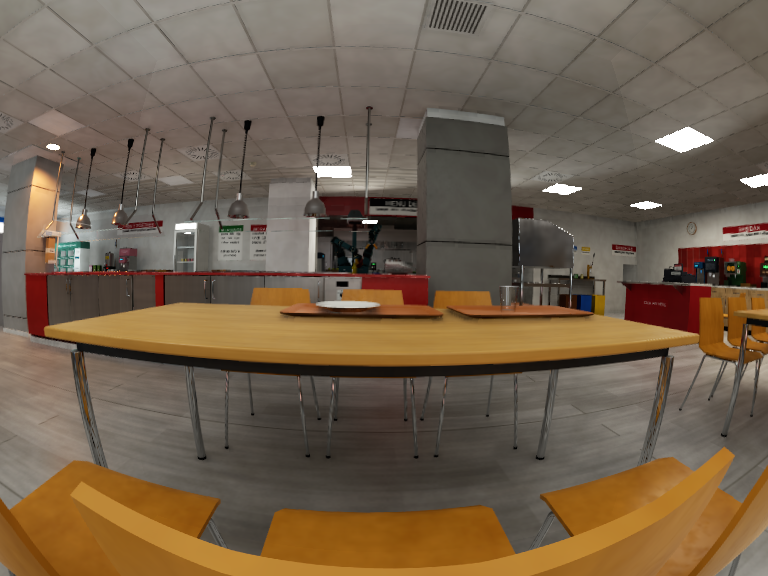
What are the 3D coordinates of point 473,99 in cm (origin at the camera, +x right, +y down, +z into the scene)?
(84.7, -178.3, 276.1)

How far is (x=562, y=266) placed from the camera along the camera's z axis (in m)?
3.19

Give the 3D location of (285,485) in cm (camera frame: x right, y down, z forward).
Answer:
(-41.6, 83.4, 120.9)

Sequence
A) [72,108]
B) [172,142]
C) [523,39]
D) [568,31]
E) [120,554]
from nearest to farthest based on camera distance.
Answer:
[120,554], [568,31], [523,39], [72,108], [172,142]

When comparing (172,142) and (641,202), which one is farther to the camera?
(641,202)

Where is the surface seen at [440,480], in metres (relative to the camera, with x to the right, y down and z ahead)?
(0.247, 0.843, 1.293)

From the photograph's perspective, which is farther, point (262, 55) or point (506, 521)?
point (262, 55)

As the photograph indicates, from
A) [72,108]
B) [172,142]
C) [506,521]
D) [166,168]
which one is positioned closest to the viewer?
[506,521]

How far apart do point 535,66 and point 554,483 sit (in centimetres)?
279.0

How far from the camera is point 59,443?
103.3 cm

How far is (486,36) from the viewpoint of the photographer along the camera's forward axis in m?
1.80

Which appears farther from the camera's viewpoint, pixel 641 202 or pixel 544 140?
pixel 641 202

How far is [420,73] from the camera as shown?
2.38m

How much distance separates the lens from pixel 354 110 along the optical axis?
311.0cm

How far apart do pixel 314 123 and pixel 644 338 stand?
144.28 inches

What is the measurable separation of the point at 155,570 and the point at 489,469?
158.0 centimetres

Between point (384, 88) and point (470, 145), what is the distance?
1.00m

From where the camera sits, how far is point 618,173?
415.2 cm

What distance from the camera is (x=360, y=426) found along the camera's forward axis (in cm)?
185.4

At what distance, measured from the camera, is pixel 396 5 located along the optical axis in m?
1.56

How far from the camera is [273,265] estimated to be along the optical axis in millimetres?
5604

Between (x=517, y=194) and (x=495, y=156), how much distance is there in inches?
143.64

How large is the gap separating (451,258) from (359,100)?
5.804 ft
